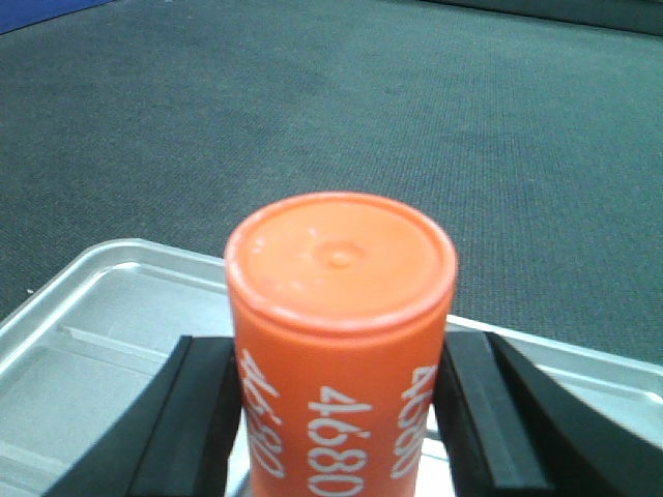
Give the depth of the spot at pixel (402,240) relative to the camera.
9.6 centimetres

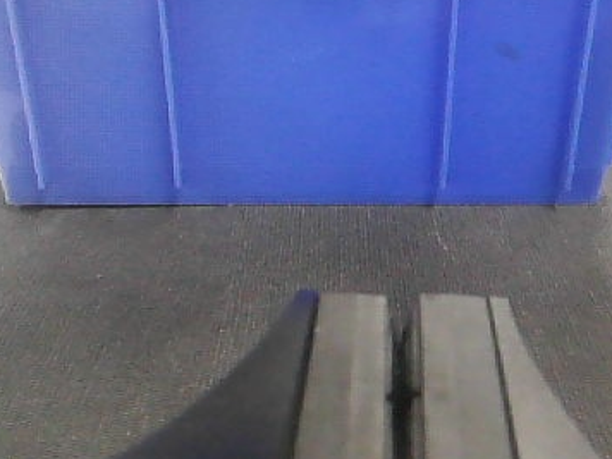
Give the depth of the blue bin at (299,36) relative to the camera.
39.4 centimetres

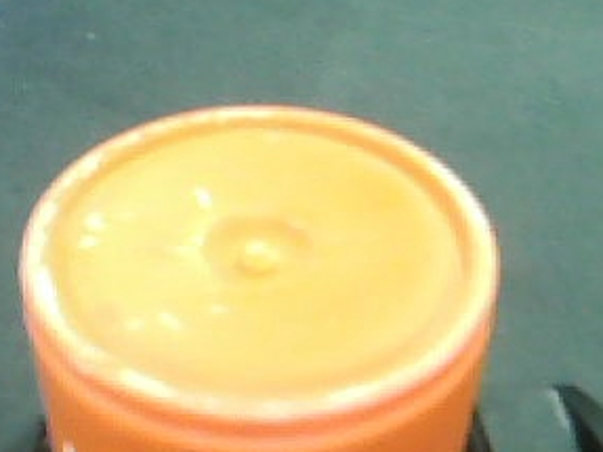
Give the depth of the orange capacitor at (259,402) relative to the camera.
8.0 centimetres

